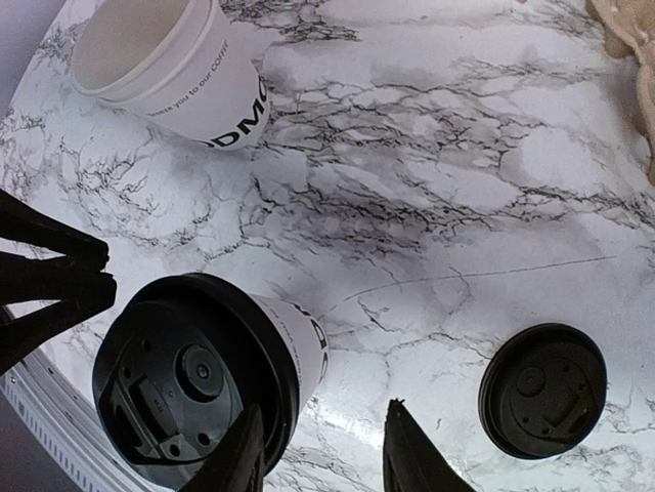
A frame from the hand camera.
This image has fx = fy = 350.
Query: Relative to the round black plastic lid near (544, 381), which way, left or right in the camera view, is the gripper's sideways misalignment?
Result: left
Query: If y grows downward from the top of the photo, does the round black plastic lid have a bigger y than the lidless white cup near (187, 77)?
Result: yes
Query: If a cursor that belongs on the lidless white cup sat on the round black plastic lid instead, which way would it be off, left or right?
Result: right
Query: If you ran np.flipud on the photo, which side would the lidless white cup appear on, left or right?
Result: left
